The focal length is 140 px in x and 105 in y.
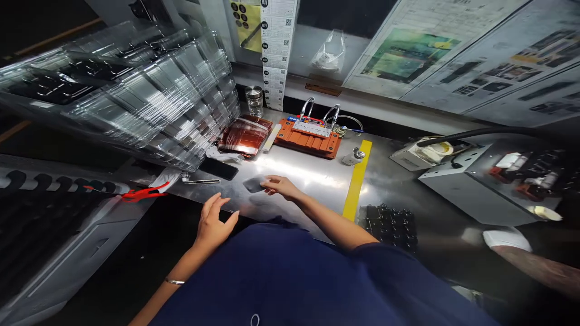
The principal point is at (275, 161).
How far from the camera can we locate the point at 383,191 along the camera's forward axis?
652mm

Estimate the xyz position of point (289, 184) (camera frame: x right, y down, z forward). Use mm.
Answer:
(40, 86, 394)

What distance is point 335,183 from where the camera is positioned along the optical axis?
655 mm

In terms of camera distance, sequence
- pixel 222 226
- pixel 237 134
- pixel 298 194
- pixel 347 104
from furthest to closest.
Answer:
pixel 237 134 > pixel 347 104 > pixel 298 194 > pixel 222 226

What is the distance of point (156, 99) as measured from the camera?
1.066 ft

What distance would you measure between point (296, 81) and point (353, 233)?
2.345 feet

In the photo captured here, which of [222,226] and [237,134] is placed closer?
[222,226]

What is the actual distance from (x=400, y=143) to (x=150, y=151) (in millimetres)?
1080

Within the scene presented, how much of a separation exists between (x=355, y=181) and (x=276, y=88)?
0.648 meters

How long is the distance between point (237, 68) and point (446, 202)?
4.195 ft

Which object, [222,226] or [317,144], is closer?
[222,226]

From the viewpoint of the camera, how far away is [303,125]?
64.2cm

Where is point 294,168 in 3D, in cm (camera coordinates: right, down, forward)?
(9.2, 4.7, 67.9)

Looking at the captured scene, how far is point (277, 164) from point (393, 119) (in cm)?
57.0

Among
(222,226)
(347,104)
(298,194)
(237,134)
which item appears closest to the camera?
(222,226)

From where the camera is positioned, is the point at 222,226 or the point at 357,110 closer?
the point at 222,226

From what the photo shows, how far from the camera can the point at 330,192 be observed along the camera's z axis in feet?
2.128

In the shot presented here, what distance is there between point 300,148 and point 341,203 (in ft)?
1.220

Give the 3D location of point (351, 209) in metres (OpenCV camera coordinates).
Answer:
(0.321, 0.273, 0.595)

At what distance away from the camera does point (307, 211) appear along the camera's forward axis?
14.91 inches

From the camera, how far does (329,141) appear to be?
24.82 inches

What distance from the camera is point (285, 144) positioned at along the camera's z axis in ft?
2.243

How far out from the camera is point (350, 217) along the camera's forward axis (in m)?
0.581
